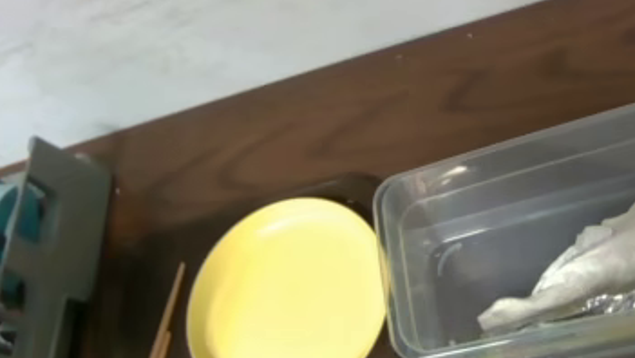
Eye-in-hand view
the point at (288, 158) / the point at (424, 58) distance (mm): 165
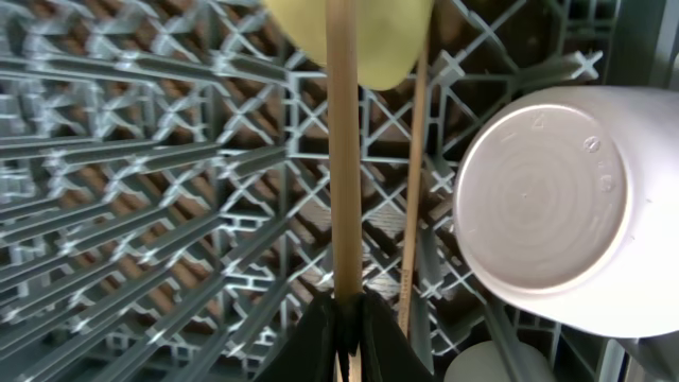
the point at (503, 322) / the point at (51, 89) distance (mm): 376
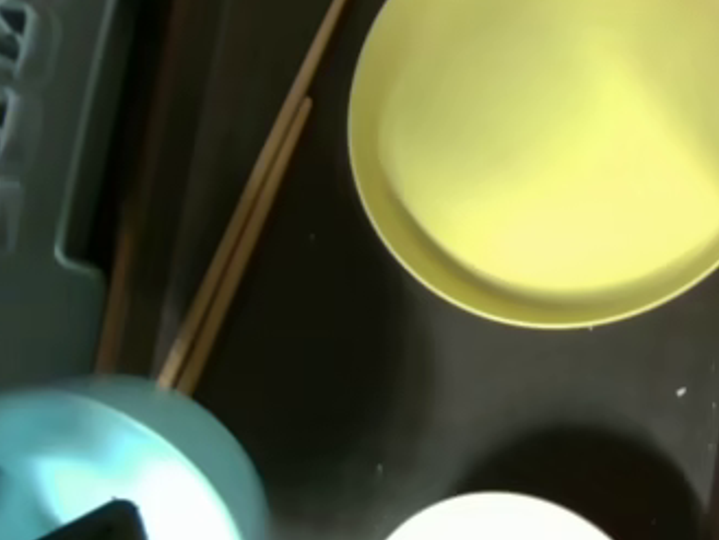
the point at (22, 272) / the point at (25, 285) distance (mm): 6
